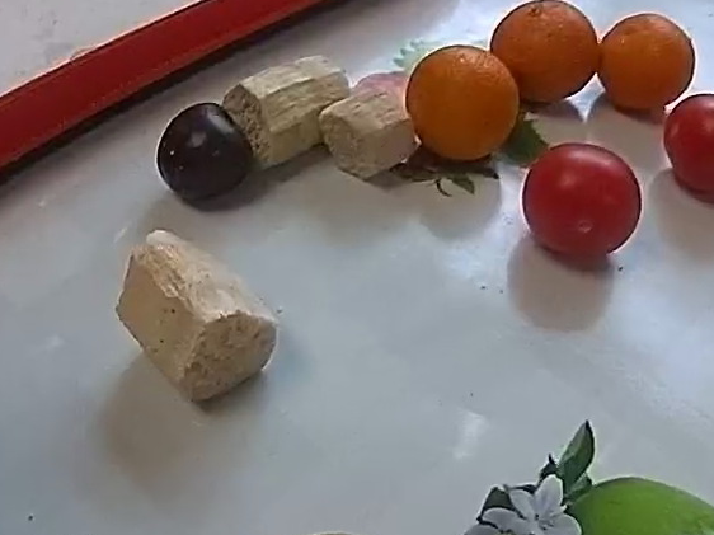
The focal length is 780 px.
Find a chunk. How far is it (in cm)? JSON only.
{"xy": [195, 318], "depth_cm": 15.7}
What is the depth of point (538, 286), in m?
0.200
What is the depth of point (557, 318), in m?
0.194
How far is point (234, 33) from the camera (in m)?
0.259
